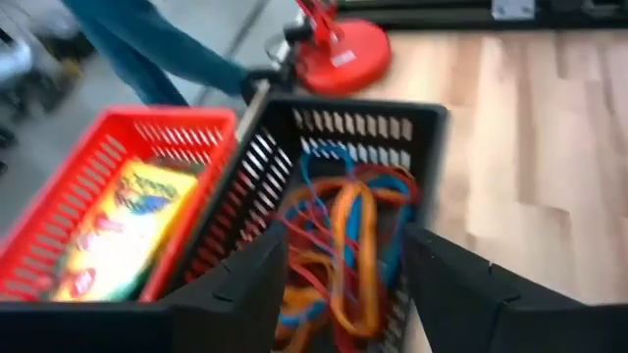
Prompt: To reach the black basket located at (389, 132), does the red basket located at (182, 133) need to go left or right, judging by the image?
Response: right

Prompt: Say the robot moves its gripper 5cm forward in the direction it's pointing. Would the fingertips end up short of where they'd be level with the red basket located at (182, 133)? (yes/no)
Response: yes

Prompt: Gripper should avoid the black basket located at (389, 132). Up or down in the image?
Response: down

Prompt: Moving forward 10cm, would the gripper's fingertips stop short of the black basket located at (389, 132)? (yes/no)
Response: no

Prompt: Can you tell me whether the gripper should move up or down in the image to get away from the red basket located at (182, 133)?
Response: down

